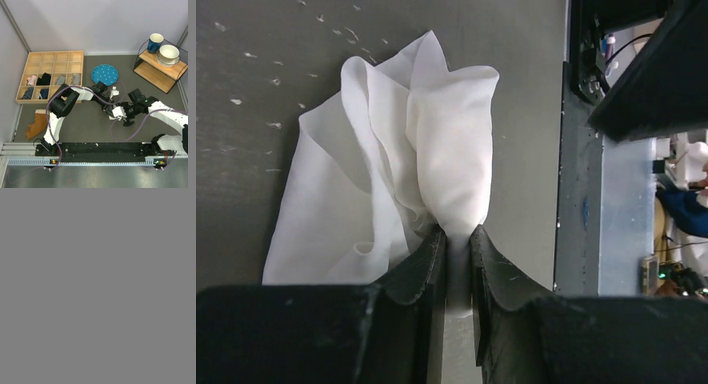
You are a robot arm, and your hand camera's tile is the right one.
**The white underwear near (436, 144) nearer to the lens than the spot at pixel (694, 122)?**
No

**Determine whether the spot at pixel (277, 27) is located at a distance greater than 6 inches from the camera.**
No

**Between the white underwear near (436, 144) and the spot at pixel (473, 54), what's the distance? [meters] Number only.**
0.082

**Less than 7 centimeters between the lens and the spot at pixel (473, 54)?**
No

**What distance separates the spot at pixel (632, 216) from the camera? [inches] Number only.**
20.2

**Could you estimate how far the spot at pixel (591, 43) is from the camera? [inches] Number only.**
12.5

